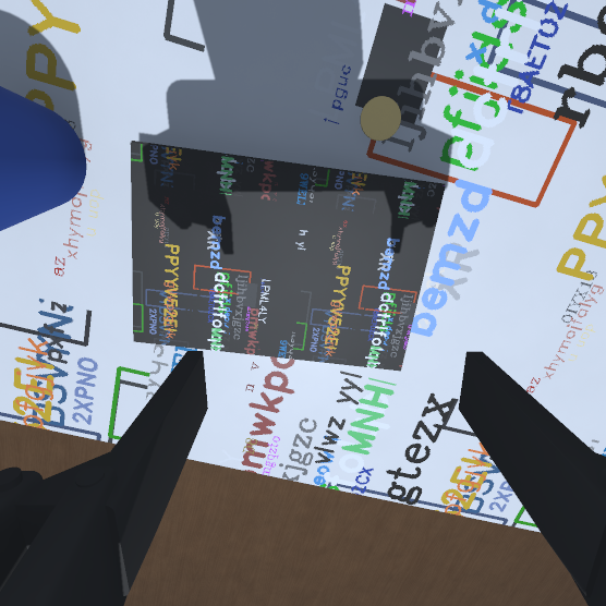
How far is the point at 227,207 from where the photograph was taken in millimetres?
221

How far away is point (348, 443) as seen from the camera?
29.8 cm

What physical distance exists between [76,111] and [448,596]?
1.751 m

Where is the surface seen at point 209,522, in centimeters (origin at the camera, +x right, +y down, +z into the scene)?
(-29.8, 70.3, 124.6)

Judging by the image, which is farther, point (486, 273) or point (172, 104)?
point (486, 273)

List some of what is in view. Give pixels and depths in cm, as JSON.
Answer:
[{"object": "book", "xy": [277, 256], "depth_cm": 23.1}, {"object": "coin", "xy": [380, 118], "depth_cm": 22.2}]

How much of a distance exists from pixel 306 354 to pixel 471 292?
11.7 cm

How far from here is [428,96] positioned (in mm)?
220

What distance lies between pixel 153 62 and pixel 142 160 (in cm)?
5.4

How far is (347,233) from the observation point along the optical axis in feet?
0.746

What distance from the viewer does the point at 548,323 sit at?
0.267 m

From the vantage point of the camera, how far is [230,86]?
217 mm

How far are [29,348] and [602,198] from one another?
15.20 inches

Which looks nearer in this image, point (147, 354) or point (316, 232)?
point (316, 232)

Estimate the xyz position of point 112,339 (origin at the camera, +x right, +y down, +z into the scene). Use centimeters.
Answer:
(-13.0, 2.5, 26.7)

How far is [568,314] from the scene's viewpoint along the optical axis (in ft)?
0.871

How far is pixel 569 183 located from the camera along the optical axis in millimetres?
237

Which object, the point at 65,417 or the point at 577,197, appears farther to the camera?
the point at 65,417
